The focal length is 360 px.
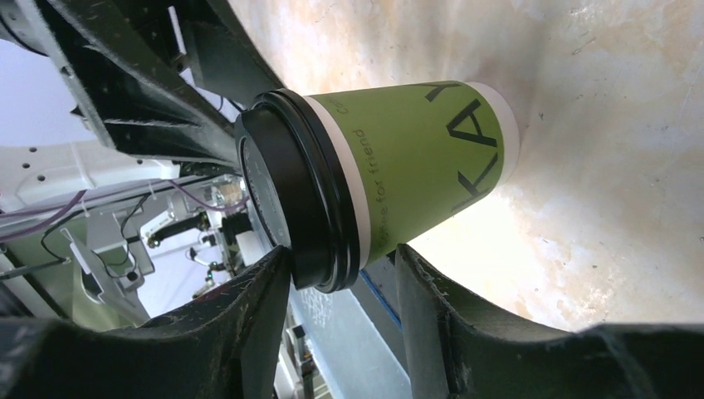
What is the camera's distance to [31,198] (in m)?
0.41

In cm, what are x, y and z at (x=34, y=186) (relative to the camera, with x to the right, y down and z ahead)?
(-36.2, -1.8, 40.4)

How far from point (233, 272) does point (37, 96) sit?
108.17 inches

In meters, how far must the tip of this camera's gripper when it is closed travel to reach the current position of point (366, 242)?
0.02

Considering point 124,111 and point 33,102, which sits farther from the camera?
point 33,102

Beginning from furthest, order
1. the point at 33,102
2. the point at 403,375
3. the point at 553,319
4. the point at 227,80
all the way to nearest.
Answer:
1. the point at 33,102
2. the point at 403,375
3. the point at 227,80
4. the point at 553,319

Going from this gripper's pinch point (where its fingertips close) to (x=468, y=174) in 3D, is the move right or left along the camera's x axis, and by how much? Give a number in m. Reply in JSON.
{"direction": "right", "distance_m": 0.053}

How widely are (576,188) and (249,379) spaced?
5.93 inches

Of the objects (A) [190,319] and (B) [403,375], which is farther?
(B) [403,375]

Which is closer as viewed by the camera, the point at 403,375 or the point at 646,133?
the point at 646,133

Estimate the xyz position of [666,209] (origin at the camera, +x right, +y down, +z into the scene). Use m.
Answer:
(0.114, 0.003, 0.129)

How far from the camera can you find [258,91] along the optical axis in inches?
8.55

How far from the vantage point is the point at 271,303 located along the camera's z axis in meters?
0.11

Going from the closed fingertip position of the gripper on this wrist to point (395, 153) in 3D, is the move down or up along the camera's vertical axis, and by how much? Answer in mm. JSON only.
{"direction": "up", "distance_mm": 38}

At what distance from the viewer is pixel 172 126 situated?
18.6cm

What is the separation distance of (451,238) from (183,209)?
2.929ft

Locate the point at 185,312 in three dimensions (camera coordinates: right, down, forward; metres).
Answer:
(-0.038, 0.025, 0.080)

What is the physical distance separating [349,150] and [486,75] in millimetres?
102

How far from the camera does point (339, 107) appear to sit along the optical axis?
0.434 feet

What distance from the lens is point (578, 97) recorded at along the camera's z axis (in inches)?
5.68

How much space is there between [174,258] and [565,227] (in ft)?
14.37

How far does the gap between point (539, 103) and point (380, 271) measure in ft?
0.80

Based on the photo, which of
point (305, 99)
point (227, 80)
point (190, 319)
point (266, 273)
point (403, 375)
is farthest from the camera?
point (403, 375)

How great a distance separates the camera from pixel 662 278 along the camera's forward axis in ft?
0.45

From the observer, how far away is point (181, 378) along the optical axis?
5.2 cm

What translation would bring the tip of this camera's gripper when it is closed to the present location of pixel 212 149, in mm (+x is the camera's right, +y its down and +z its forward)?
(-72, -49, 44)

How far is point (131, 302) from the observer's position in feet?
3.04
